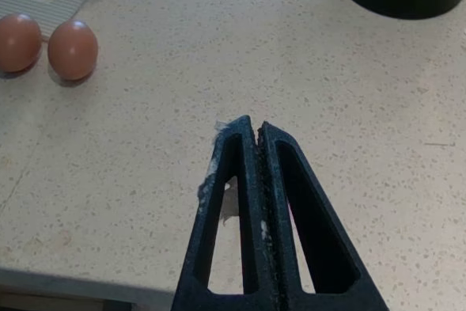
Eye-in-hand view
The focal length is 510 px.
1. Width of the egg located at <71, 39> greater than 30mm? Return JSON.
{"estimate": true}
